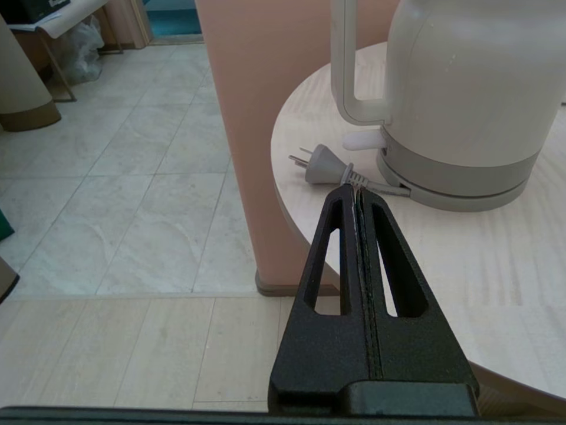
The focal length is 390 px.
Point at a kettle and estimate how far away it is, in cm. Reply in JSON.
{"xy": [483, 56], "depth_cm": 24.8}
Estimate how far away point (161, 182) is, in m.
1.53
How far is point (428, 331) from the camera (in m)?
0.08
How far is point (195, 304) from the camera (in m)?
1.15
